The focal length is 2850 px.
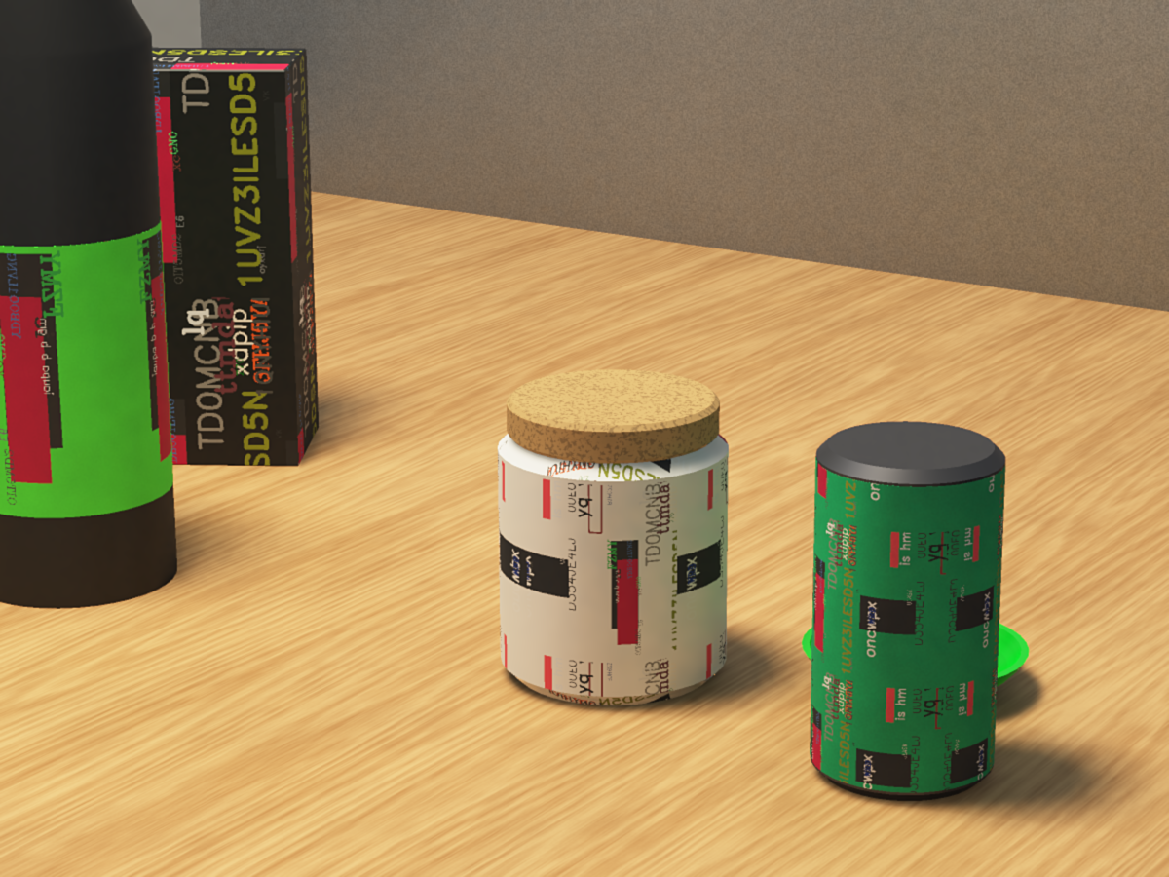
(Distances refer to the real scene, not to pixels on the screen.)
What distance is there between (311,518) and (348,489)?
0.150ft

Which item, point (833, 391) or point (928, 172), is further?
point (928, 172)

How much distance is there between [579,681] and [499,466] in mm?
88

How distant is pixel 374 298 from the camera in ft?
5.595

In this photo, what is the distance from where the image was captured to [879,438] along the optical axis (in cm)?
100.1

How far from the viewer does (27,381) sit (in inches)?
45.83

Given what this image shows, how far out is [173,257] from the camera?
4.446 ft

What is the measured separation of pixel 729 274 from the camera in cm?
176.1

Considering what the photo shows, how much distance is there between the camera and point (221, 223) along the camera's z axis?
1.349 meters

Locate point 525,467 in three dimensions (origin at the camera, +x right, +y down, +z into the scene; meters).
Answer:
(-0.022, 0.011, 1.070)

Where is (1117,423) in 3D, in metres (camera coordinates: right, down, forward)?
(0.271, -0.008, 1.447)

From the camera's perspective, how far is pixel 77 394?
116.7 cm

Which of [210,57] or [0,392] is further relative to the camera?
[210,57]

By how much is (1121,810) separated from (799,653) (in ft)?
0.601

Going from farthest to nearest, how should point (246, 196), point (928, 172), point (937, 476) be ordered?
point (928, 172), point (246, 196), point (937, 476)

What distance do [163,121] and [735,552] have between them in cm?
34.0

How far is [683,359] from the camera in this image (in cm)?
157.0

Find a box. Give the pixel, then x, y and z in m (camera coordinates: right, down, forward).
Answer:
(237, 253), at (-0.165, -0.088, 1.353)
